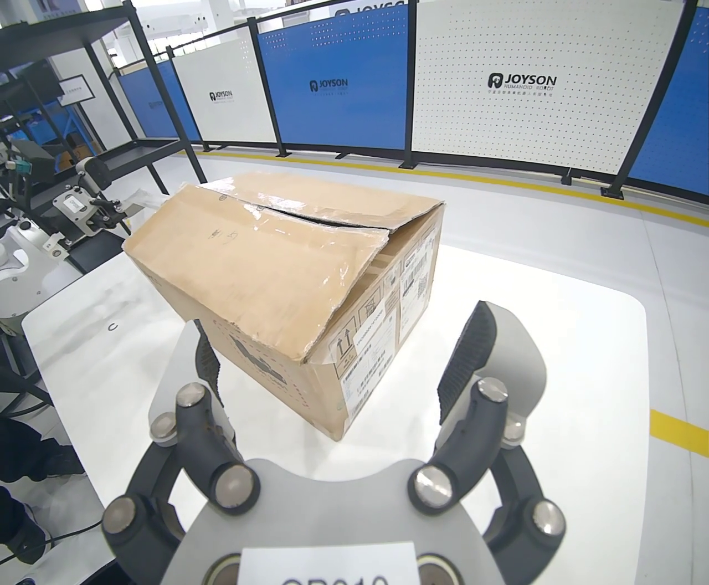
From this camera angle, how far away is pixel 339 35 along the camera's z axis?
1.948 metres

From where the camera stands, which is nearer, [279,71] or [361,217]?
[361,217]

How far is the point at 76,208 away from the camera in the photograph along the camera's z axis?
0.394 meters

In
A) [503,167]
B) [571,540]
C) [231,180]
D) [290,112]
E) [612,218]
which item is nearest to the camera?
[571,540]

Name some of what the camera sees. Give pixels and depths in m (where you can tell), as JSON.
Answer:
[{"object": "brown cardboard box", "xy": [276, 276], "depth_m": 0.217}, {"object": "tiny ring-like scrap", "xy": [112, 326]}]

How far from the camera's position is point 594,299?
1.222ft

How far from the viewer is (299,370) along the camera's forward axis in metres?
0.184

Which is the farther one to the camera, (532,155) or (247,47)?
(247,47)

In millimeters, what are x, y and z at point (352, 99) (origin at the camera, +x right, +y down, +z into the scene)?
(75, -1712, 2245)

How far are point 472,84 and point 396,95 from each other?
580 mm

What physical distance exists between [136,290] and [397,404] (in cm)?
53.8

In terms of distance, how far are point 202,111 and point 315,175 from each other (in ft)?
6.362

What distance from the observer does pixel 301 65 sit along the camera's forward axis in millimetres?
2234

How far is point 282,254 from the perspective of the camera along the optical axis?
0.750 feet

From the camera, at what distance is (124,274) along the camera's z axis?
57.8cm

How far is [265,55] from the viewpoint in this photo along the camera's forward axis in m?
2.317

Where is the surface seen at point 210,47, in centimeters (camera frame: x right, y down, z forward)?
(-132.5, -251.4, 249.9)

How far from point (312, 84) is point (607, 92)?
7.148 ft
